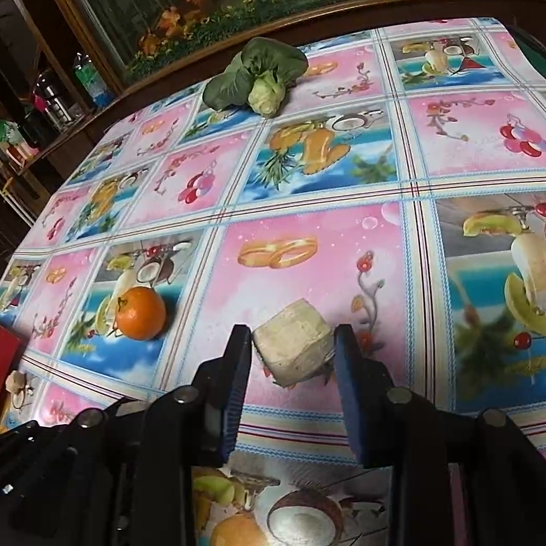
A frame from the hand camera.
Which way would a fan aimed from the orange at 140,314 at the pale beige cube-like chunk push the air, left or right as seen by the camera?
right
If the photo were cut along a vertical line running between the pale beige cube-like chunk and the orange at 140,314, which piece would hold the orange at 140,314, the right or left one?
left
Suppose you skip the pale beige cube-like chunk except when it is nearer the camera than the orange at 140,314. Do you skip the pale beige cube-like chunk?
no
